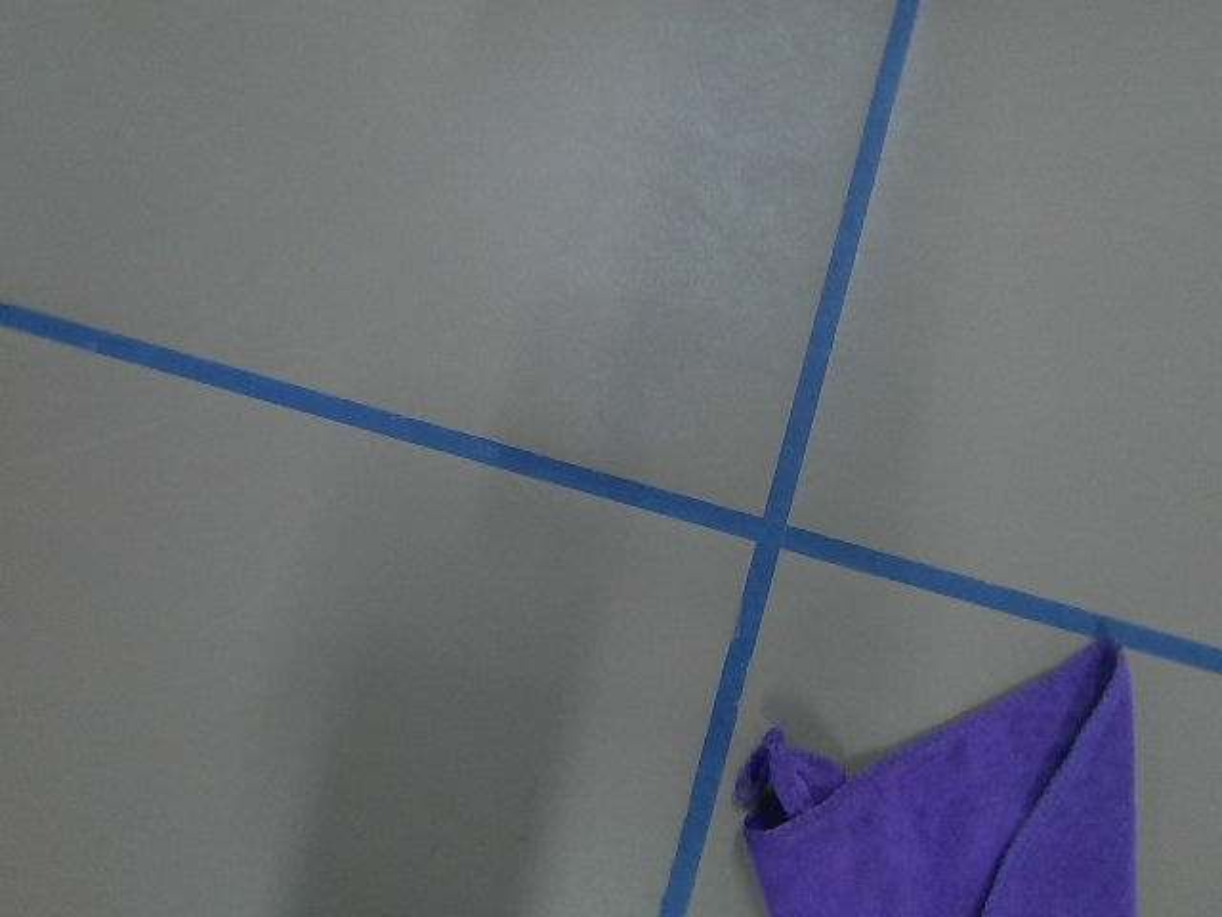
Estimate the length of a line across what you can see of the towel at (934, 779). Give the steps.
Physical span ≈ 14.7 cm
Opposite edges: (739, 779), (1133, 779)
Span in the image = 1133 − 739 = 394 px
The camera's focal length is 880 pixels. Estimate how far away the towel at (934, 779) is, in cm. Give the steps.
Distance from the camera = focal length × physical span ÷ span in the image = 880 × 14.7 ÷ 394 = 32.8 cm
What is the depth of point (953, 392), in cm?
36.2
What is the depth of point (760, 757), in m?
0.334
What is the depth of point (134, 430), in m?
0.352
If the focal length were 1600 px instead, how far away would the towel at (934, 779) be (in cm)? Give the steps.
Distance from the camera = focal length × physical span ÷ span in the image = 1600 × 14.7 ÷ 394 = 59.7 cm
